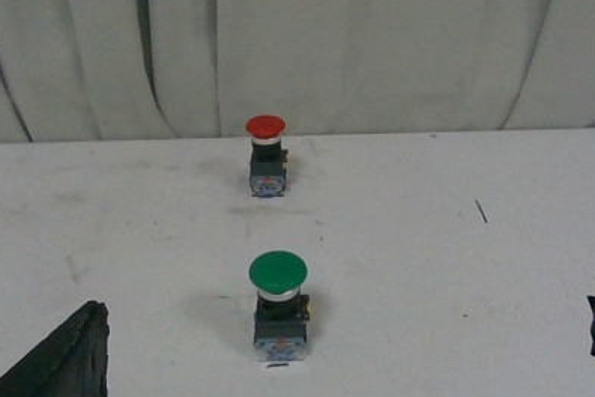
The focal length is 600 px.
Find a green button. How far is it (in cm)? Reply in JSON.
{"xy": [277, 271], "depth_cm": 38.3}
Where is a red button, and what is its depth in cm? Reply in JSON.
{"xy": [265, 125], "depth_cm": 57.4}
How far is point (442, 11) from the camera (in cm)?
61.6
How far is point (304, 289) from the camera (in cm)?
48.5
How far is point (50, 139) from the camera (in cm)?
71.2
